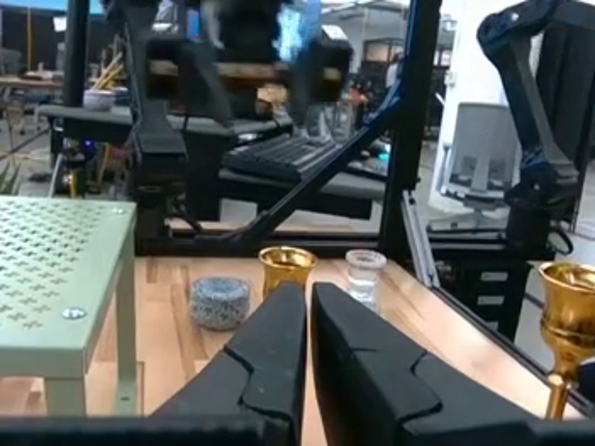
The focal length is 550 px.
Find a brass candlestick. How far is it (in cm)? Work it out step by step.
Pixel: (290, 262)
Endpoints: (264, 272), (311, 268)
Apparent size = √((311 - 264)² + (272 - 268)²) = 47 px
True size ≈ 2.6 cm
Distance = focal length × true size / apparent size = 550 × 2.6 / 47 = 30.4 cm
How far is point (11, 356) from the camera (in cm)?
20.4
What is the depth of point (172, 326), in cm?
55.5
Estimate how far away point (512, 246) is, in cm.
91.7
